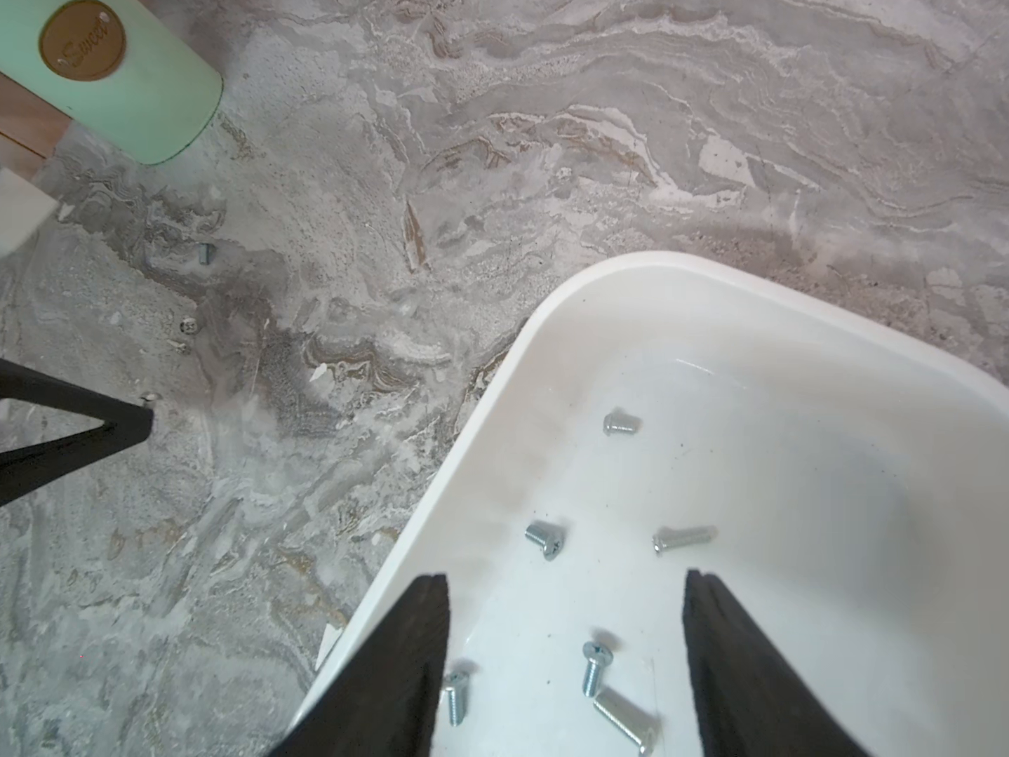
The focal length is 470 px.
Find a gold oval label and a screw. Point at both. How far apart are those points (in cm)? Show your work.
Gold oval label: at (84, 30), depth ≈ 35.0 cm
Screw: at (598, 656), depth ≈ 18.5 cm
Difference in the image plane ≈ 49.6 cm
Depth difference = 35.0 − 18.5 = 16.5 cm
Distance = √(difference in the image plane² + depth difference²) = √(49.6² + 16.5²) = 52.3 cm
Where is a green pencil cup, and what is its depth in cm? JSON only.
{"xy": [23, 1], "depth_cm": 32.4}
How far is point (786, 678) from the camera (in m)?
0.065
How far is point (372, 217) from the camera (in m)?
0.320
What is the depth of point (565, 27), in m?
0.326
